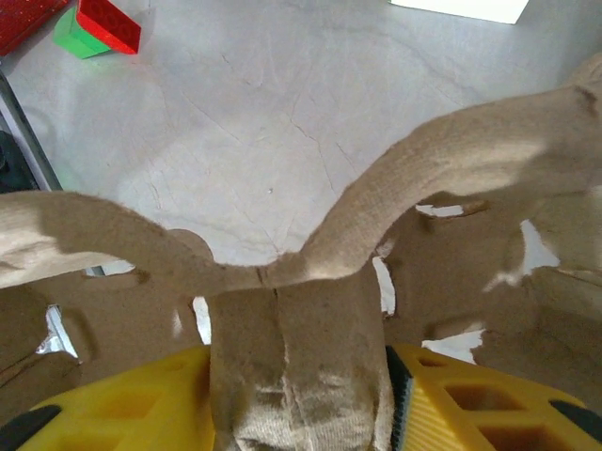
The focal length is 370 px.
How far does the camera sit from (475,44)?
1.041 ft

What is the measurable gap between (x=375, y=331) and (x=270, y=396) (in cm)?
2.2

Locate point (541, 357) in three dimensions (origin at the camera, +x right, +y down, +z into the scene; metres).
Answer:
(0.070, 0.037, 0.104)

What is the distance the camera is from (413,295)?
10.3 centimetres

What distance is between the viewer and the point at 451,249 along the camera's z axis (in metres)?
0.10

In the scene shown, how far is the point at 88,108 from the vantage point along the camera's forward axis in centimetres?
38.6

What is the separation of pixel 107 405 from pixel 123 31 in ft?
1.33

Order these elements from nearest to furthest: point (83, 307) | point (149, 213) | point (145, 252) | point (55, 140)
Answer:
1. point (145, 252)
2. point (83, 307)
3. point (149, 213)
4. point (55, 140)

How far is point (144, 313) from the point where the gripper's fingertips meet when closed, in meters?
0.04

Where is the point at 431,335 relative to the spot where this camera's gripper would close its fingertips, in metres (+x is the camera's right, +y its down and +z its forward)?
(0.038, -0.003, 0.015)

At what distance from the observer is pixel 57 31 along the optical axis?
0.37 meters

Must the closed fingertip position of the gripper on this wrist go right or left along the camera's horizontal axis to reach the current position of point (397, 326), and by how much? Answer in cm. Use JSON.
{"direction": "right", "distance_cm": 2.7}

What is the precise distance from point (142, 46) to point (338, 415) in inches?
16.83

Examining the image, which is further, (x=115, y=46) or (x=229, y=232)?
(x=115, y=46)

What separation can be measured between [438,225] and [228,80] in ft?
1.04

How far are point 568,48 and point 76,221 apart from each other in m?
0.39

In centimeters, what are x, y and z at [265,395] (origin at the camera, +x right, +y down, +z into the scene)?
(-0.5, 2.9, 6.4)

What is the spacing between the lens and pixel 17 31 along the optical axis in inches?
15.62

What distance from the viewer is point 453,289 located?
0.341 feet

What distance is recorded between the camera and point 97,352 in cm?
10.0

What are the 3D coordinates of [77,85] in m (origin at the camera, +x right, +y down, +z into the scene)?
(-0.236, -0.152, 0.394)

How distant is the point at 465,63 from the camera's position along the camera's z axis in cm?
31.6

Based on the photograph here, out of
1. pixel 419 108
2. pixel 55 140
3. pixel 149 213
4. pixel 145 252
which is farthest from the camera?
pixel 55 140

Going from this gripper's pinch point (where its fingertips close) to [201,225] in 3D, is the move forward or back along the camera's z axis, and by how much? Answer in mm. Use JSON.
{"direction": "forward", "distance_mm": 247}

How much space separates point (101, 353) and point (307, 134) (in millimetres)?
269

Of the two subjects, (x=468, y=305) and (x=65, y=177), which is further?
(x=65, y=177)

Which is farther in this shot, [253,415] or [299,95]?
[299,95]
